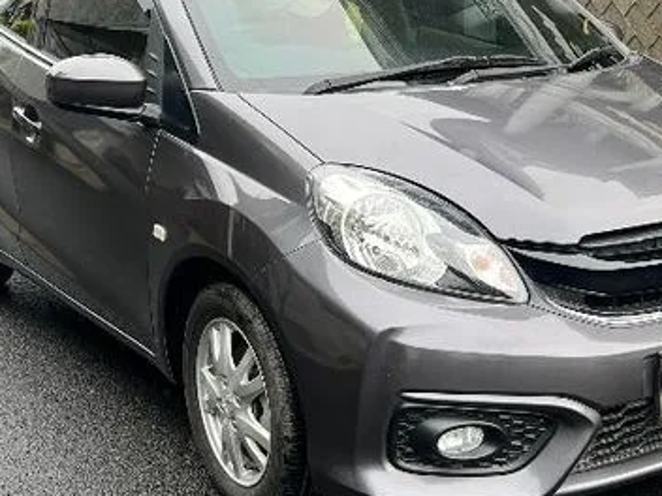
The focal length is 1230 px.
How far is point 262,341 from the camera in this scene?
2.98m

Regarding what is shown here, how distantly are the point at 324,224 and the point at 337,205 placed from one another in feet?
0.17

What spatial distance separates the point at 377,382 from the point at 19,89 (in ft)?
7.09

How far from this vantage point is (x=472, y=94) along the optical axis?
3.33m

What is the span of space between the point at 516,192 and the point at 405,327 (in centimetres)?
44

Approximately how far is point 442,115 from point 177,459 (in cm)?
129

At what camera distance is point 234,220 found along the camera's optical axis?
120 inches

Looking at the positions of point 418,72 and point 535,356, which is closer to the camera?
point 535,356

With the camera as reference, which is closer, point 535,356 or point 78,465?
point 535,356

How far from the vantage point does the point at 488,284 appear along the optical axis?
8.99 ft

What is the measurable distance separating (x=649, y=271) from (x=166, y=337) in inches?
54.2

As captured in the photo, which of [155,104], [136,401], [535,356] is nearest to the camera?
[535,356]

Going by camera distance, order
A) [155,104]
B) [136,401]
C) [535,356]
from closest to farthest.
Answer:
[535,356] → [155,104] → [136,401]

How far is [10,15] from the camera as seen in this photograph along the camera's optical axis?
462 cm

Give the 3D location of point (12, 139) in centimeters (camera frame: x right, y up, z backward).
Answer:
(-109, 38, -435)

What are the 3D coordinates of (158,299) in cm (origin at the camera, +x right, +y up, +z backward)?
(-46, -14, -342)

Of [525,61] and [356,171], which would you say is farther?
[525,61]

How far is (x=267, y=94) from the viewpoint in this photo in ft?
10.7

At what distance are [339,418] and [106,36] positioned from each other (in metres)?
1.65

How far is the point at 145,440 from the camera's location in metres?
3.80

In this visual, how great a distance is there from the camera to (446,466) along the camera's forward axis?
9.03ft

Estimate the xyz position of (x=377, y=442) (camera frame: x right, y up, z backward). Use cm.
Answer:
(10, -43, -273)

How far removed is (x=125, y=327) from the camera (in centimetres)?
375
